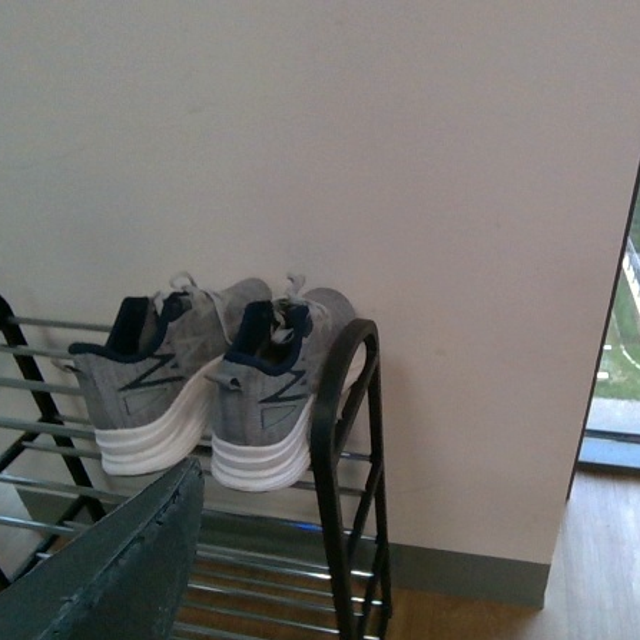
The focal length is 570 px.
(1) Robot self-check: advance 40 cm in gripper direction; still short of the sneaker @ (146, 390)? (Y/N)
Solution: N
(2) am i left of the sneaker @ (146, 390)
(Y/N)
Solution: N
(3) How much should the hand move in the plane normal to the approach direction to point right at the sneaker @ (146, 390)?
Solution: left 18.8 cm and down 16.1 cm
